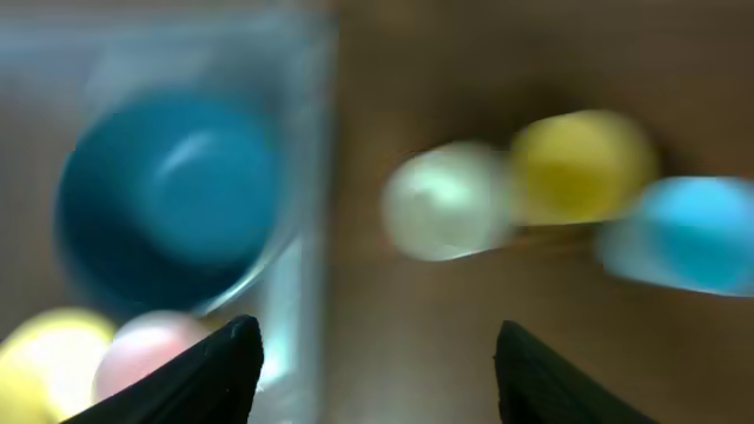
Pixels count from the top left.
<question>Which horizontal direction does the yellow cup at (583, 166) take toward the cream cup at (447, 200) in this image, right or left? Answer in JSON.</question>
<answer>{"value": "left"}</answer>
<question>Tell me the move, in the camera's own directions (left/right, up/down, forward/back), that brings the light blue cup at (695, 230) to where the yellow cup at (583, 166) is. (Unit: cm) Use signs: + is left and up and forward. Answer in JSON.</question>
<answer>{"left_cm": 6.6, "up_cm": 4.4, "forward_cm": 1.6}</answer>
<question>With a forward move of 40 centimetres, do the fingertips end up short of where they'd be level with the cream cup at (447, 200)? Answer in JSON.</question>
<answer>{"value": false}</answer>
